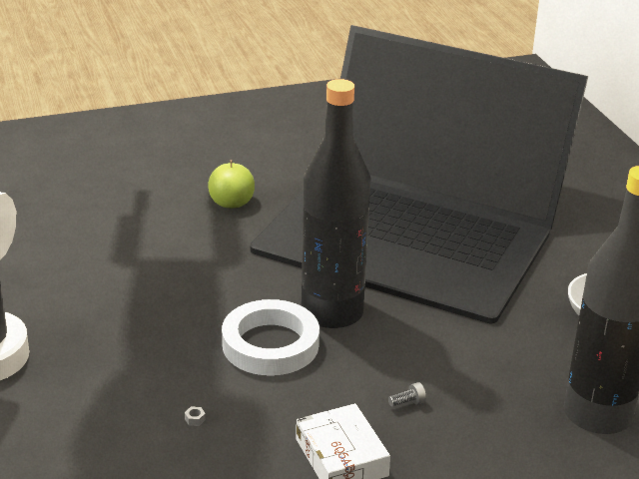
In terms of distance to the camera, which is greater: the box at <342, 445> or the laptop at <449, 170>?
the laptop
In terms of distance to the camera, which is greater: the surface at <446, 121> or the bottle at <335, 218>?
the surface at <446, 121>
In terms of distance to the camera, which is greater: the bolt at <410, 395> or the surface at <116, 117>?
the surface at <116, 117>
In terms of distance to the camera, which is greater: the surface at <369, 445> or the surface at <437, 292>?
the surface at <437, 292>
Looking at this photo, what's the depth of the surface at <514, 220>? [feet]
roughly 5.4 ft
